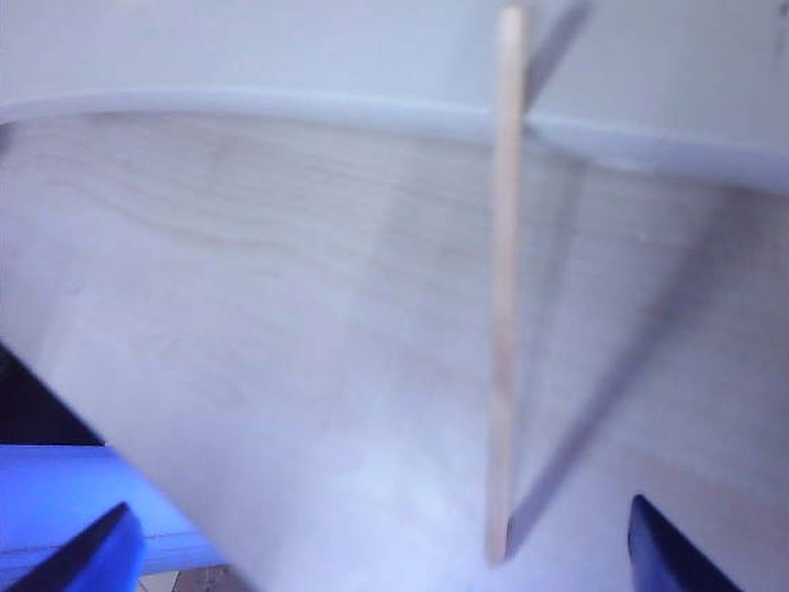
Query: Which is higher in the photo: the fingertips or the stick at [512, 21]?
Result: The stick at [512, 21] is higher in the photo.
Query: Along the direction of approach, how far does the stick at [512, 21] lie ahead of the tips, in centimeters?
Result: Roughly 9.5cm ahead of the tips.
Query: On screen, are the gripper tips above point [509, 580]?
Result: Yes.
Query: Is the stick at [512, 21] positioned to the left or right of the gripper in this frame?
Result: For the stick at [512, 21], it's right.
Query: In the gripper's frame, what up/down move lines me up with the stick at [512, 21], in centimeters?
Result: Go 5.1cm up.
